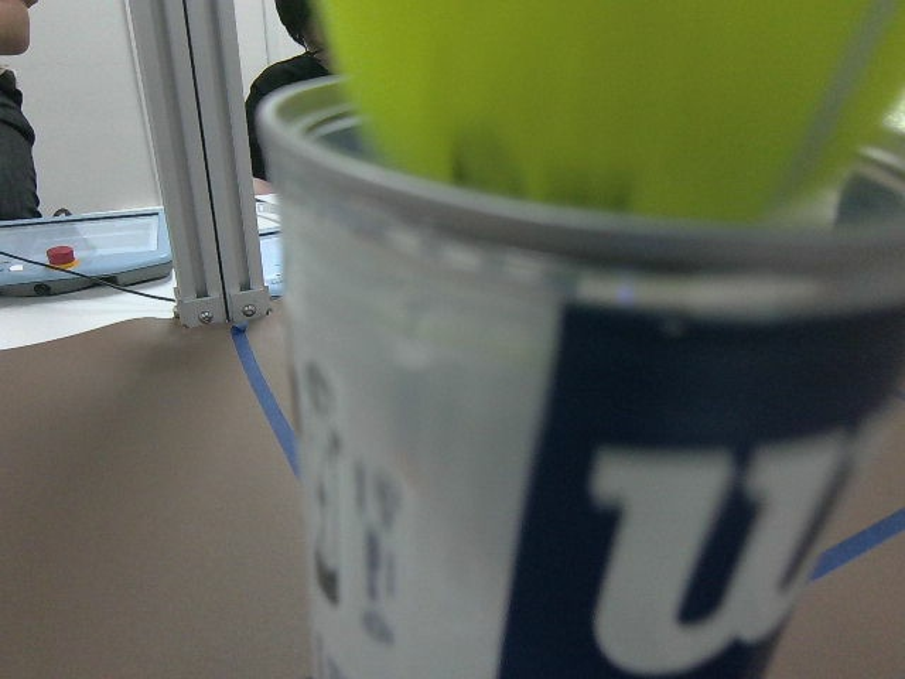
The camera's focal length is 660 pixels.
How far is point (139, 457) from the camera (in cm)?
37.4
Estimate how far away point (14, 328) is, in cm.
71.5
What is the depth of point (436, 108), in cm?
15.3
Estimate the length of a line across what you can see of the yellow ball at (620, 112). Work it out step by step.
True size ≈ 13.9 cm
Opposite edges: (355, 112), (890, 112)
Size in pixels = 890 - 355 = 535 px
